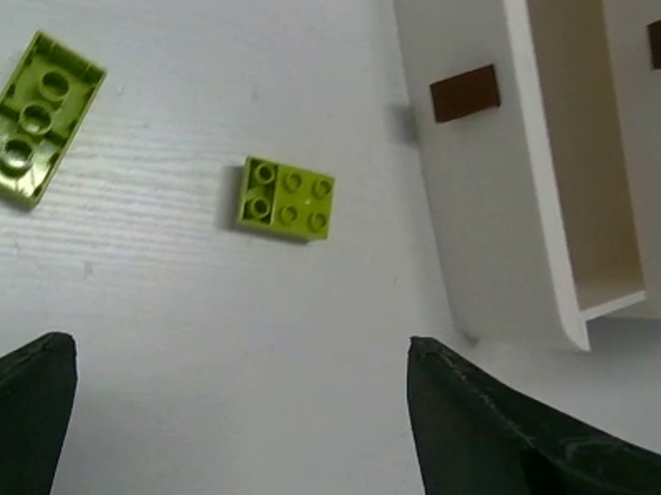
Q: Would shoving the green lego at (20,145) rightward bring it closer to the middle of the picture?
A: yes
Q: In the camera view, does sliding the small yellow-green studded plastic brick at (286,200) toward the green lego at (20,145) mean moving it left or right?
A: left
